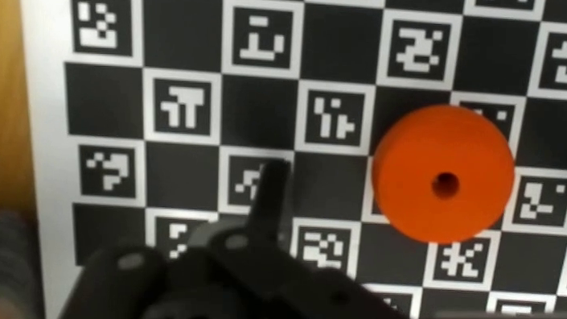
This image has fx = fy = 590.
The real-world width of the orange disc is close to 4 centimeters.
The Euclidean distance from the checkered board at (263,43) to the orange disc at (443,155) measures 5 centimeters.
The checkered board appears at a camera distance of 15 centimeters.
